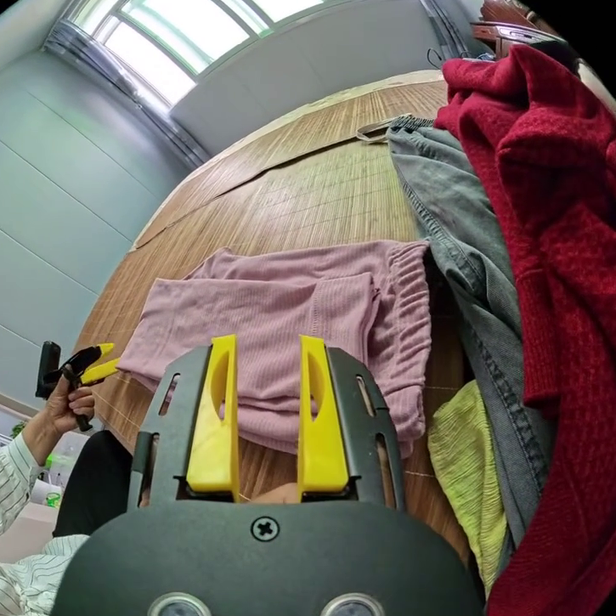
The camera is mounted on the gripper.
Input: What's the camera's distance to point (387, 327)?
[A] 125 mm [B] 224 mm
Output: B
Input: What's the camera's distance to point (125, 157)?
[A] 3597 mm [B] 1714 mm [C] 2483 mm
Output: B
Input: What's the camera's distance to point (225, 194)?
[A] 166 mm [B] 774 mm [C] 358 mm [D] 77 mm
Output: B
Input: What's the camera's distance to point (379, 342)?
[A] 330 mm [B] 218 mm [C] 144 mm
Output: B
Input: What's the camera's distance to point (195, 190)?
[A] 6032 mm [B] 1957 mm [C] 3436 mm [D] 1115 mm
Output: D
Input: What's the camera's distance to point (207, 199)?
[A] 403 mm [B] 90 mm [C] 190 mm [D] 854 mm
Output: D
